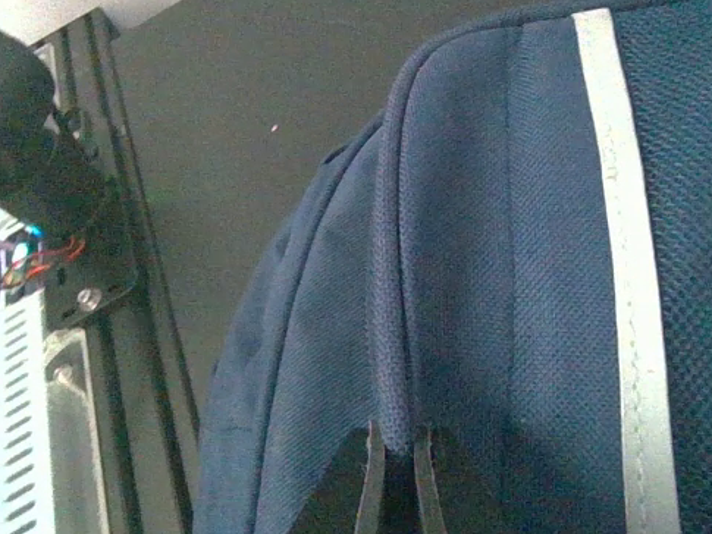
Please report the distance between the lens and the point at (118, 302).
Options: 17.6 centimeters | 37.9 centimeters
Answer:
37.9 centimeters
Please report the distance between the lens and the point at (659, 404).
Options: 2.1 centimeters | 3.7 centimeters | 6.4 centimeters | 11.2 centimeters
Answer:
11.2 centimeters
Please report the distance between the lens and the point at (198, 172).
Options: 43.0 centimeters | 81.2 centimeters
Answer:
43.0 centimeters
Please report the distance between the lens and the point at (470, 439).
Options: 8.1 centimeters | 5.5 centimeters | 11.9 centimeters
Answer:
11.9 centimeters
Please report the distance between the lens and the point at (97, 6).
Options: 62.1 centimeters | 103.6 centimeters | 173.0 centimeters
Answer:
62.1 centimeters
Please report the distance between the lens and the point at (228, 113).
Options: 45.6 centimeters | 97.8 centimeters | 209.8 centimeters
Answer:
45.6 centimeters
